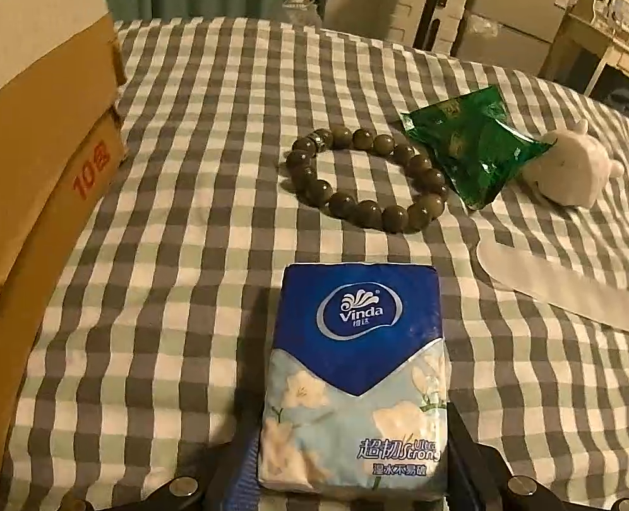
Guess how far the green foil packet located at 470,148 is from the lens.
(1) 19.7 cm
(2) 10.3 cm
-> 1
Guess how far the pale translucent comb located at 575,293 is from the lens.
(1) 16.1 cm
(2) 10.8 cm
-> 1
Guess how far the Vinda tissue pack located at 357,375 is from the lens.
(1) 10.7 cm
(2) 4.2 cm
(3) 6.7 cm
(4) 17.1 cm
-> 1
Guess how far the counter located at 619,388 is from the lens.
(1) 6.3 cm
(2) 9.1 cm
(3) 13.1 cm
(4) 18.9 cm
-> 3
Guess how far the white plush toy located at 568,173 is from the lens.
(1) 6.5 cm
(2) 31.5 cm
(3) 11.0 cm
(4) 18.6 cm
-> 4
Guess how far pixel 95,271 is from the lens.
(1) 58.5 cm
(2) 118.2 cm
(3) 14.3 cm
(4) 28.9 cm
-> 3
